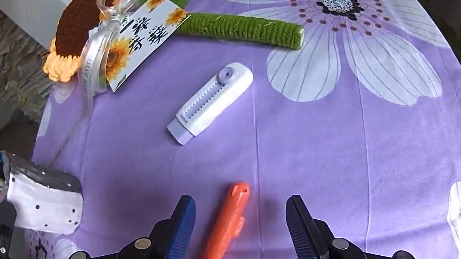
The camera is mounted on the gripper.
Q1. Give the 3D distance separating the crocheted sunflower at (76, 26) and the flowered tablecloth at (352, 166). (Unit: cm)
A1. 36.4 cm

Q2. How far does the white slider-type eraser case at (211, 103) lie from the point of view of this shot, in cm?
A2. 16.8 cm

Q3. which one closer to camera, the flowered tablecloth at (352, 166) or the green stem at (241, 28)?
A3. the flowered tablecloth

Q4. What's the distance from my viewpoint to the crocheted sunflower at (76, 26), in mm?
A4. 226 mm

